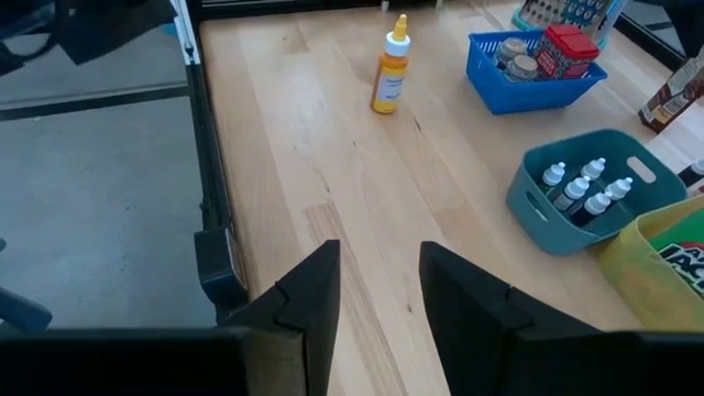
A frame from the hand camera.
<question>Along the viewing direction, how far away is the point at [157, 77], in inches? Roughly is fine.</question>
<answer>66 inches</answer>
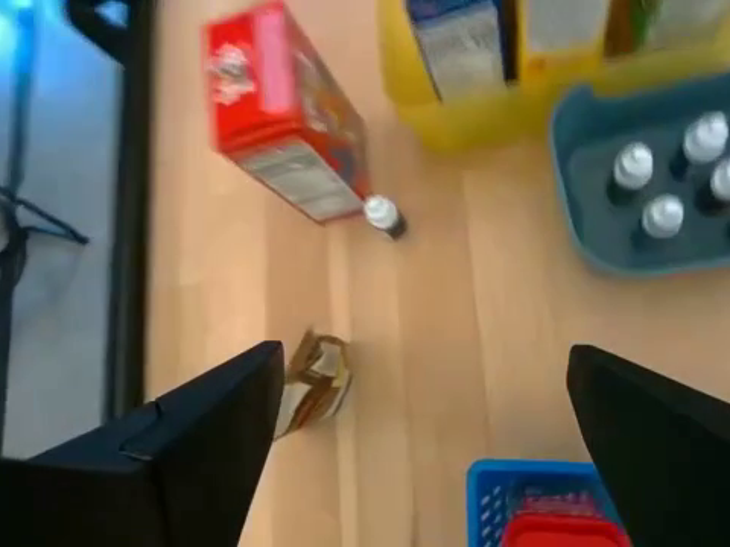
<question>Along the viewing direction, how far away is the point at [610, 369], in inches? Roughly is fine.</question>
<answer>3 inches</answer>
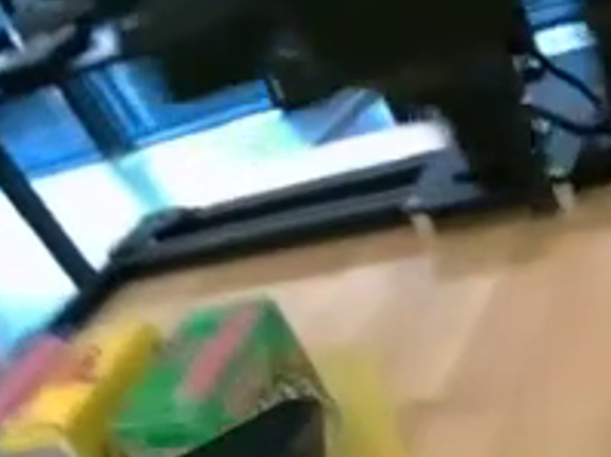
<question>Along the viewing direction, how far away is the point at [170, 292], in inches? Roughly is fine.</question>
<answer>32 inches</answer>
